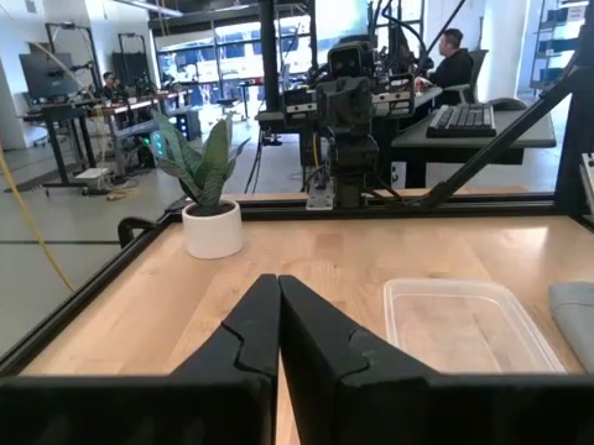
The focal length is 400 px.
How far sideways, vertically and forward or back is the container at (459, 323) from the tool tip?
right by 0.217 metres, down by 0.186 metres, forward by 0.266 metres

